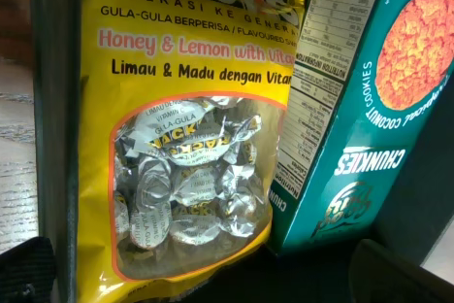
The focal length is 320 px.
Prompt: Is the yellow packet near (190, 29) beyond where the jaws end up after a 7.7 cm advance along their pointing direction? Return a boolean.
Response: false

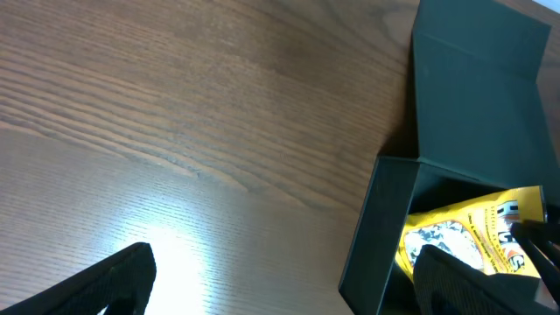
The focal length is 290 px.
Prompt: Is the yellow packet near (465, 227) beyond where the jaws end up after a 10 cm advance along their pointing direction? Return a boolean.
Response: true

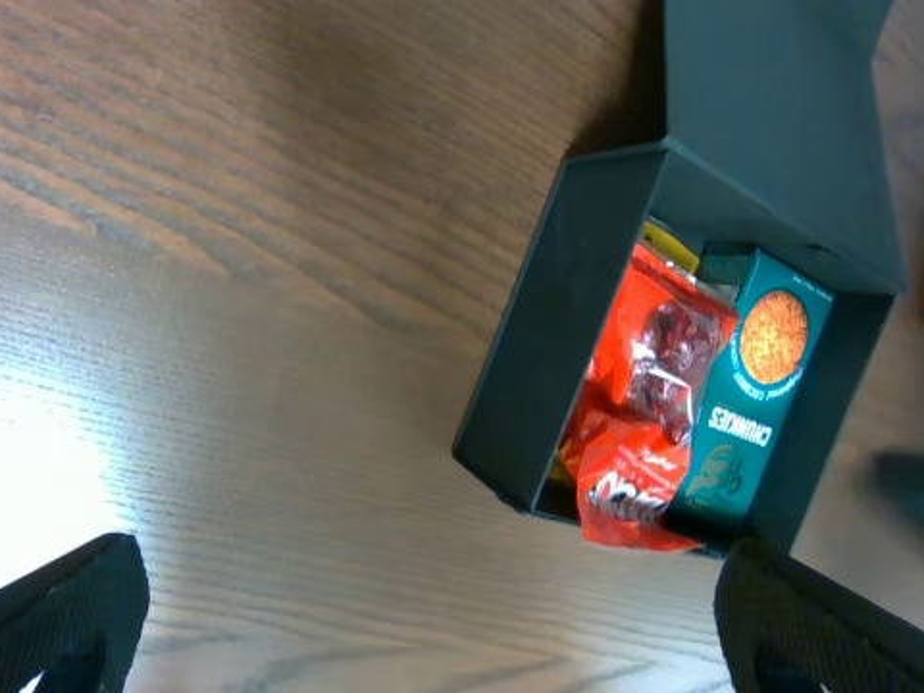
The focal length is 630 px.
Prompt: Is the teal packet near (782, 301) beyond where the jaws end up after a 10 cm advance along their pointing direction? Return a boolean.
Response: true

